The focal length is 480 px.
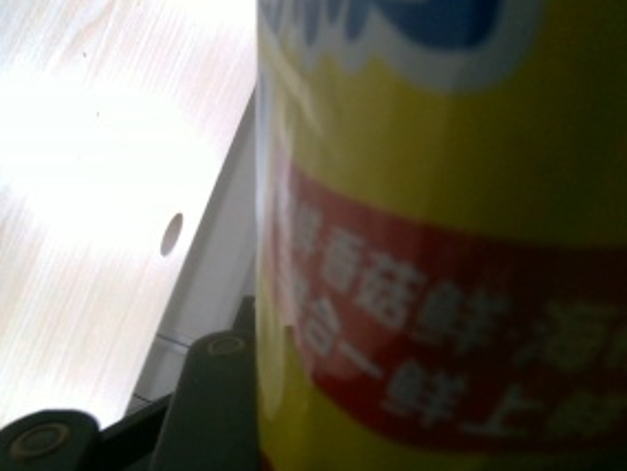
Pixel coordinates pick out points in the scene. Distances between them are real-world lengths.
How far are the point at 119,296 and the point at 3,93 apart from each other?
0.824 feet

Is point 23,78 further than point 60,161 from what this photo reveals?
No

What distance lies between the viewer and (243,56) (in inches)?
22.36

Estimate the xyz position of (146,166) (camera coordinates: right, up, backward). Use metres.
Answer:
(-0.140, 0.058, -0.408)

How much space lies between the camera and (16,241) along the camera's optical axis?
0.272m

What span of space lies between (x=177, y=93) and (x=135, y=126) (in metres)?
0.070

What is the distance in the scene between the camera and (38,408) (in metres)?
0.360

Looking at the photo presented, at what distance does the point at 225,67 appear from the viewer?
51.9 cm

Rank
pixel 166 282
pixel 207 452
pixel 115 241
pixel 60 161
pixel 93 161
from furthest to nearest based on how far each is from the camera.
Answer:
pixel 166 282
pixel 115 241
pixel 93 161
pixel 60 161
pixel 207 452

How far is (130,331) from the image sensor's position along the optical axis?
501 millimetres

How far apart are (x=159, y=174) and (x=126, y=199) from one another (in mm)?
57

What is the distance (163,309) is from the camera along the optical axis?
0.588m

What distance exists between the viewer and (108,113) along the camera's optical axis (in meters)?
0.322

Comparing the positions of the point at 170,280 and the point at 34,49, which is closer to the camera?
the point at 34,49

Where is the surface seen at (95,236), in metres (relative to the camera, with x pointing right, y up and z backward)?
(-0.161, -0.001, -0.360)

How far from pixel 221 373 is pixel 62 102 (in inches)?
9.64

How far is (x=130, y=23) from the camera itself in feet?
1.024

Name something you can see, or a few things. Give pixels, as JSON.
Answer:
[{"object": "red band", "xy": [526, 247]}]
